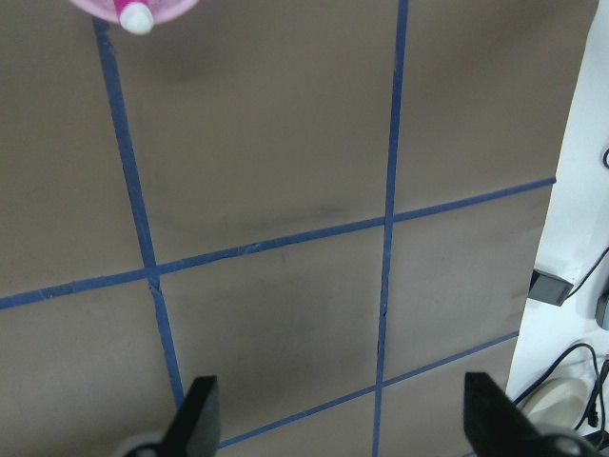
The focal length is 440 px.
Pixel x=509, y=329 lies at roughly 635 mm from the camera.
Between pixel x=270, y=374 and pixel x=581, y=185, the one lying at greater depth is pixel x=581, y=185.
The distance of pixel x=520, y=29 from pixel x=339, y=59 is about 201 mm.
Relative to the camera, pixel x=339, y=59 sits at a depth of 372 mm.
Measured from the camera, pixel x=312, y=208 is 421 mm away.
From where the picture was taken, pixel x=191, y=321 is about 417 mm away.
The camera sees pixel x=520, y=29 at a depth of 433 mm.
